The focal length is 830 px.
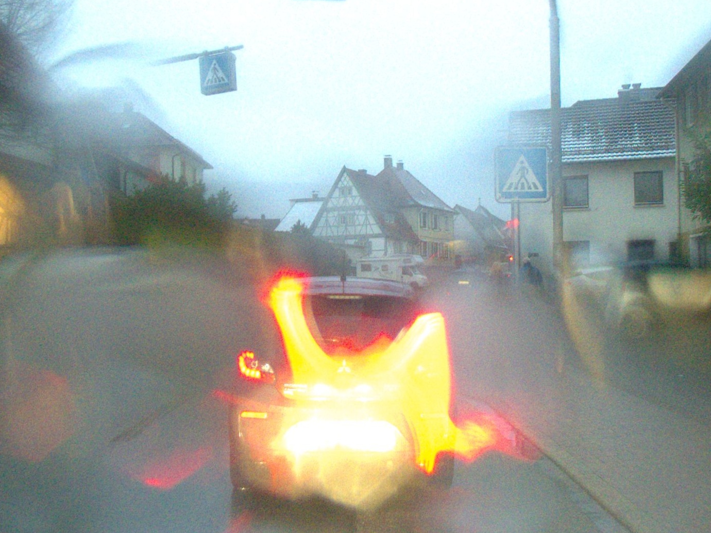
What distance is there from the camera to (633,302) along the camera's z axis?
1686 cm

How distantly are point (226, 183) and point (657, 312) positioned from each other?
724 inches

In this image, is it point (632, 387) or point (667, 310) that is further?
point (667, 310)

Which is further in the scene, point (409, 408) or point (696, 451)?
point (696, 451)

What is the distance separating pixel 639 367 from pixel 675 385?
2247 mm

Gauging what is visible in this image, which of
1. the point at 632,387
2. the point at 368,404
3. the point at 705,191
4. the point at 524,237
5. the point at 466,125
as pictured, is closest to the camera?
the point at 368,404

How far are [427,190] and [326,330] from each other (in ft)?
23.5

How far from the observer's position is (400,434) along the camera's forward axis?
17.7 ft

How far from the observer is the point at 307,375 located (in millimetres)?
5528

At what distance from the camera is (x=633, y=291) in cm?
1682

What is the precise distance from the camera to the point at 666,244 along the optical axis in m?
35.6

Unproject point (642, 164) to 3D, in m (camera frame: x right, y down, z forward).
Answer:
(12.37, -4.21, 35.90)

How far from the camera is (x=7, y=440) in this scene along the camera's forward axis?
7.42 meters

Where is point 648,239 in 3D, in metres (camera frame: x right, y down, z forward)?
(12.58, -1.12, 35.72)

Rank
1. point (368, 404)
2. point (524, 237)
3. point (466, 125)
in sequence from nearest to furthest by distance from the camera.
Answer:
point (368, 404), point (466, 125), point (524, 237)

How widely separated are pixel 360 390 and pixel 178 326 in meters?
17.8

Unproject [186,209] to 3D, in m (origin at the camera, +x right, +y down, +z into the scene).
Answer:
(-5.94, -1.91, 29.33)

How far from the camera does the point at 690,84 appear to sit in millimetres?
29194

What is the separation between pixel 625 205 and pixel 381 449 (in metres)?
33.1

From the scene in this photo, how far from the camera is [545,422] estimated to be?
8.42 m

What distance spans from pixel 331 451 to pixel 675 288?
13115 mm

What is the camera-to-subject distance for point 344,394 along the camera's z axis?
549cm

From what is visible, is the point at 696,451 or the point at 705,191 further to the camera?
the point at 705,191
